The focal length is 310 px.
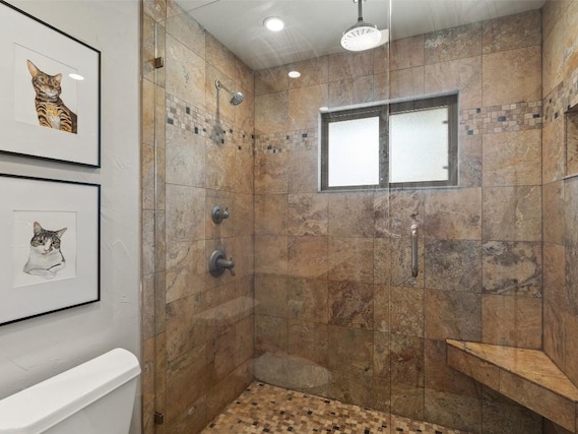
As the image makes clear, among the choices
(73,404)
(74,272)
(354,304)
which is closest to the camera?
(73,404)

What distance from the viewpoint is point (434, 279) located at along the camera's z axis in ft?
5.62

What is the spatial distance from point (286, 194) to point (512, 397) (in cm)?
148

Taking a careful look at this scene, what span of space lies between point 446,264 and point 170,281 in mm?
1476

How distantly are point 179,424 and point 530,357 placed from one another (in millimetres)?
1788

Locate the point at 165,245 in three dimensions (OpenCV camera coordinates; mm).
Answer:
(-607, 140, 1524)

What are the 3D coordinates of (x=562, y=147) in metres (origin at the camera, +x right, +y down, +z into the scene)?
(1.25, -0.32, 1.39)

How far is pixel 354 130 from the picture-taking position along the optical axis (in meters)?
1.65

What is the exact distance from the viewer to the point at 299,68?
5.60ft

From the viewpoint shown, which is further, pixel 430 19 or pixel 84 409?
pixel 430 19

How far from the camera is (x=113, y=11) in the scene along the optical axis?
1286 mm

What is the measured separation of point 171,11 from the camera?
1548 mm

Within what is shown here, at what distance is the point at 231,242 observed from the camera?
1736mm

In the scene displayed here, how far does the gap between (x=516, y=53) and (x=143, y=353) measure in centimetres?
236

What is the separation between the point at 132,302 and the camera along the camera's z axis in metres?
1.38

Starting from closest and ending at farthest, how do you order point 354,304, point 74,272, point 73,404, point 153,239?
point 73,404 → point 74,272 → point 153,239 → point 354,304

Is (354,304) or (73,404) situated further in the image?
(354,304)

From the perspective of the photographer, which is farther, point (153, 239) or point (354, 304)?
point (354, 304)

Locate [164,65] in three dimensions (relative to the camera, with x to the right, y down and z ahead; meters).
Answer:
(-0.61, -0.74, 1.52)

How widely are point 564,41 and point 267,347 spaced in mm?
2112

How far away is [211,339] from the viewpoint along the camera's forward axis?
171 centimetres

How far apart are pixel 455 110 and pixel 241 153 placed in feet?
3.97

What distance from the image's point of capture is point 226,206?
170 cm
